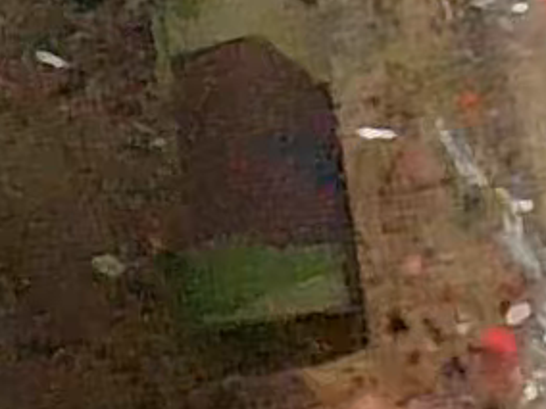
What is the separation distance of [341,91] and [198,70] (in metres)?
0.079

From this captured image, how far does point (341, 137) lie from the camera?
0.656 metres

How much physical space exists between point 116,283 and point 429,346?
0.564 feet

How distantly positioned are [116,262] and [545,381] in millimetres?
238

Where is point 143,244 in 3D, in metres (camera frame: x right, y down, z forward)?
(-0.070, 0.022, 0.647)

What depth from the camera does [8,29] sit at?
64.4cm

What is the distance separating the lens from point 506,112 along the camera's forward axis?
675 millimetres

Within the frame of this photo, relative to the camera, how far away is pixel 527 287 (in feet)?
2.202

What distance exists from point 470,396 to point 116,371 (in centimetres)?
19.0

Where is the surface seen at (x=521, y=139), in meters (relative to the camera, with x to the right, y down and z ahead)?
(0.136, -0.037, 0.675)

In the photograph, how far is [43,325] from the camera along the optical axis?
25.33 inches

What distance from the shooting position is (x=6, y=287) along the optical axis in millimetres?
641

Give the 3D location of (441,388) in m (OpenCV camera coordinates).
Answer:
(0.088, 0.098, 0.661)

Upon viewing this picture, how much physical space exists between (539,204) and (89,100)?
0.252 metres

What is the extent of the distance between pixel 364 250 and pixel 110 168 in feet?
0.475

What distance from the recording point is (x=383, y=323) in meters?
0.659

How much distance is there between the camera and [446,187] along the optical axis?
0.668 m

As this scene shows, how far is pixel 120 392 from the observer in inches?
25.52
